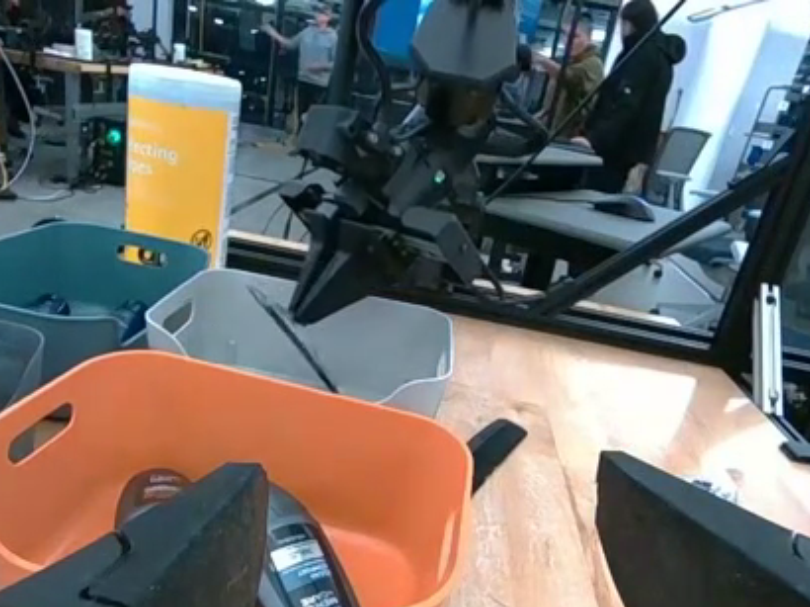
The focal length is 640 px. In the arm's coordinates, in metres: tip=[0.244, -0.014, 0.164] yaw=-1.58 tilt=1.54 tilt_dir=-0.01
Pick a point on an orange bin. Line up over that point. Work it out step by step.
Orange bin: at (170, 412)
Going straight down, the gripper lands: below the picture
Error right in the picture ≈ -0.103 m
Error up in the picture ≈ 0.224 m
Picture right, in the arm's axes = (cos(yaw), sin(yaw)) = (cos(-1.58), sin(-1.58)) = (-0.009, -1.000)
Picture up, in the arm's axes = (-sin(yaw), cos(yaw)) = (1.000, -0.009)
Move = error right × picture right + error up × picture up = -0.103 × (-0.009, -1.000) + 0.224 × (1.000, -0.009) = (0.225, 0.101) m
New position = tip + move = (0.244, -0.014) + (0.225, 0.101) = (0.469, 0.087) m
Distance to move = √(0.225² + 0.101²) = 0.247 m
Lined up before the move (within 0.02 m)? 0.247 ≥ 0.02, so no
